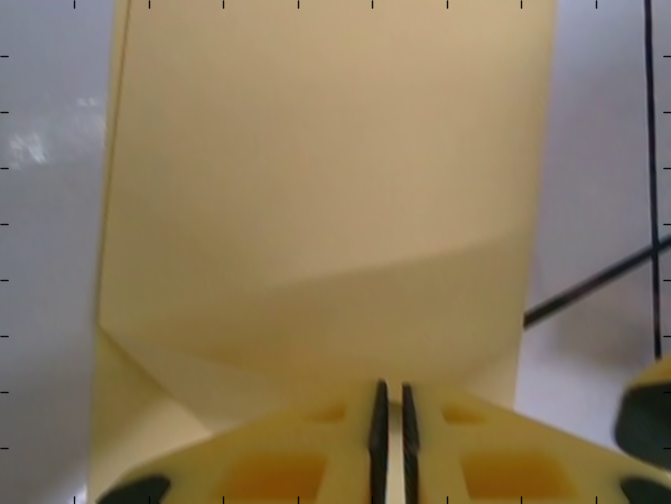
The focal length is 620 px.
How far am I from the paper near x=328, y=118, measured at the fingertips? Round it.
2 in
